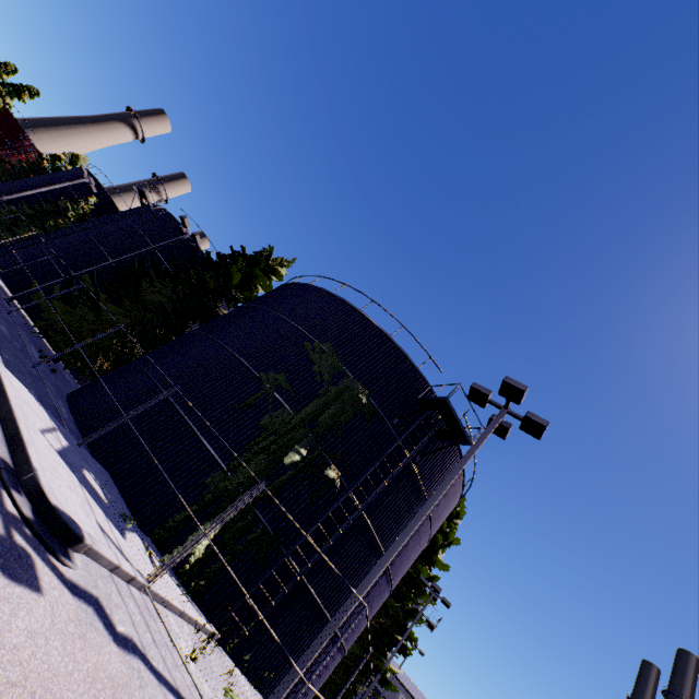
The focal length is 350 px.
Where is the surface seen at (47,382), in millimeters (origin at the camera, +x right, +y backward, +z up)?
(-11375, -13164, -1255)

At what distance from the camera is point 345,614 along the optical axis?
284 inches

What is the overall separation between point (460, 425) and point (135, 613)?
1200 cm

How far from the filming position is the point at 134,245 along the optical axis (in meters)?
27.0

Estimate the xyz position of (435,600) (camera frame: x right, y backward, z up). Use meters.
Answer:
(6.02, -24.53, -17.59)

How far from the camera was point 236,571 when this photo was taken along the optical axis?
11.2m

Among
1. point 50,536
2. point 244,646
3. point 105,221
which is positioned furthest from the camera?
point 105,221

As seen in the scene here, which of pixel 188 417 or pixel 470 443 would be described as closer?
pixel 188 417

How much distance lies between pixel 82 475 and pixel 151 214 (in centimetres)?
2757

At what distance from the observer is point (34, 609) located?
3.91 m

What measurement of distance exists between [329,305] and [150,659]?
14389 mm

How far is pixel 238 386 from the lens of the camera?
556 inches

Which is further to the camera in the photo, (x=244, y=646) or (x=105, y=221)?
(x=105, y=221)

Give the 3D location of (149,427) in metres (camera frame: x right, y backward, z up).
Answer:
(-7.25, -12.65, -2.83)

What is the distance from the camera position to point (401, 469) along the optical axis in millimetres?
14617

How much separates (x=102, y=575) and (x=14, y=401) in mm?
3969

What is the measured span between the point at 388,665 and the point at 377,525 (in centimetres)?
1542

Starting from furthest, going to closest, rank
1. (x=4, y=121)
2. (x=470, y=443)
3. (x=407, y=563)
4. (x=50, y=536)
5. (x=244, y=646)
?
(x=4, y=121)
(x=407, y=563)
(x=470, y=443)
(x=244, y=646)
(x=50, y=536)

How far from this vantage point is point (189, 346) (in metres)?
16.2

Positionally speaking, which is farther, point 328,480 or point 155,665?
point 328,480

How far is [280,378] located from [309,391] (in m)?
1.35

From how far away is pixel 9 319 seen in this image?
14.8 metres

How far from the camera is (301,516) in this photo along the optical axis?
12617 millimetres
